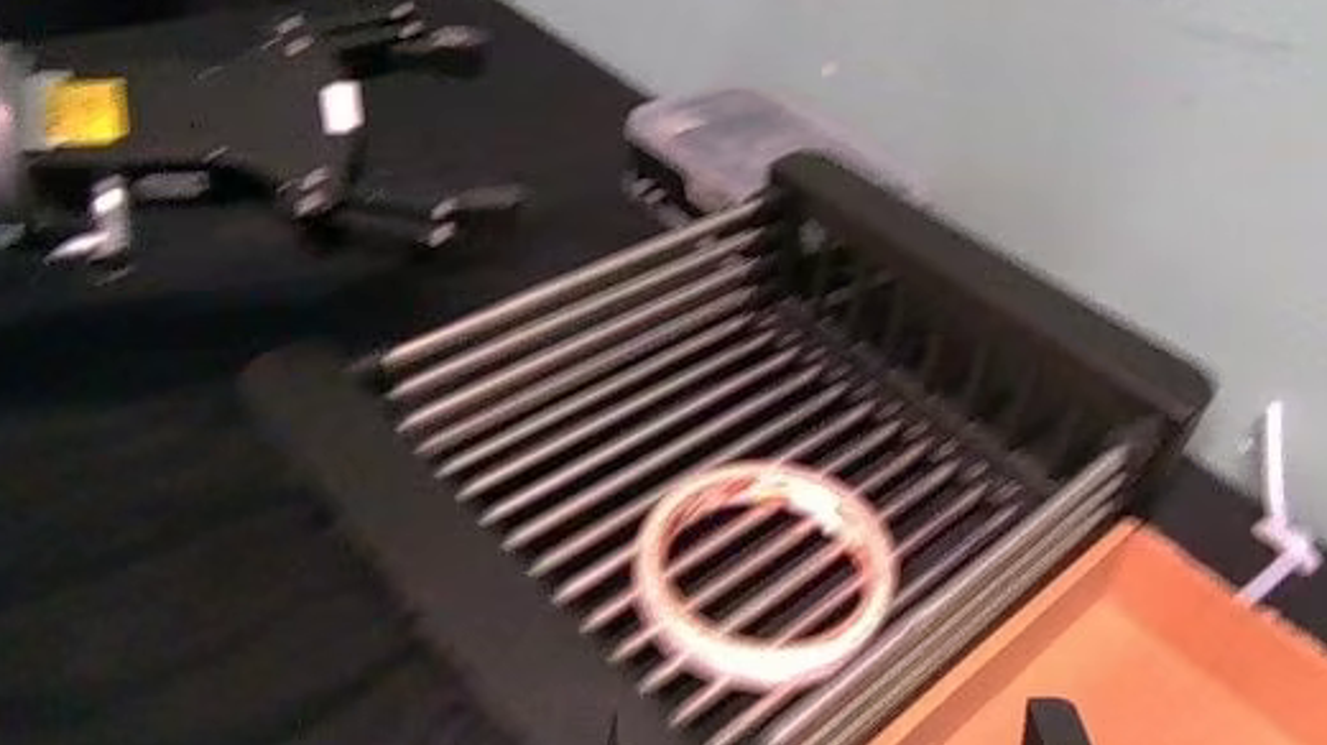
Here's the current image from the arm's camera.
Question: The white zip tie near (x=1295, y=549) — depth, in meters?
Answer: 0.407 meters

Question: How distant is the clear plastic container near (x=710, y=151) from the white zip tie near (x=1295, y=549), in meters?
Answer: 0.342 meters

